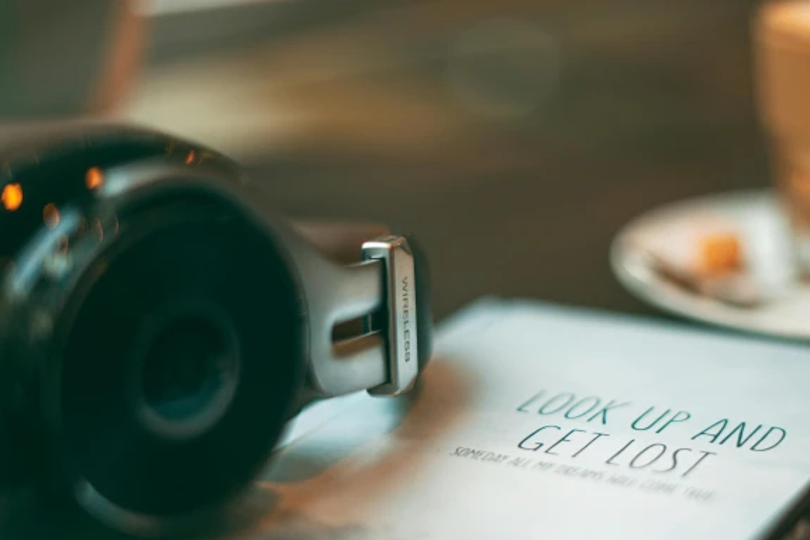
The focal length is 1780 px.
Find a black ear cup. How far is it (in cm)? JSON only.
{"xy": [179, 360], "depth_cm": 38.4}
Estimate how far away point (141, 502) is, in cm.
37.5
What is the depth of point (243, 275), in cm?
39.2
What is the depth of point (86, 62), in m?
0.737
